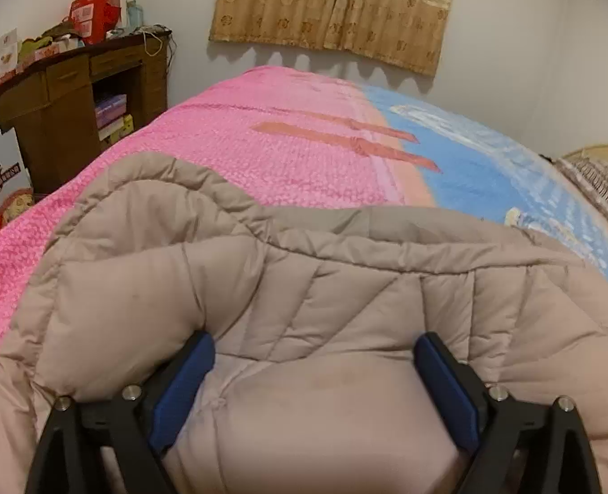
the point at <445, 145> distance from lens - 19.3 in
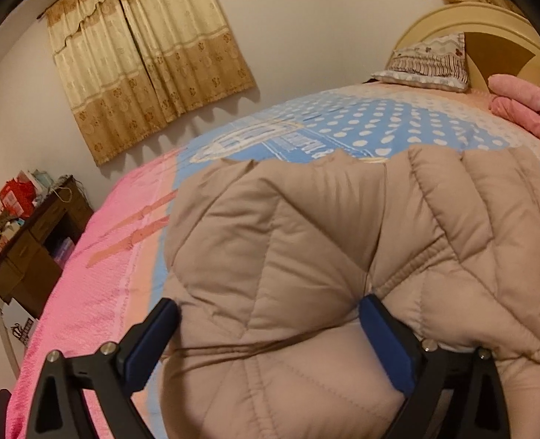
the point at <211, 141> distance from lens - 35.4 in
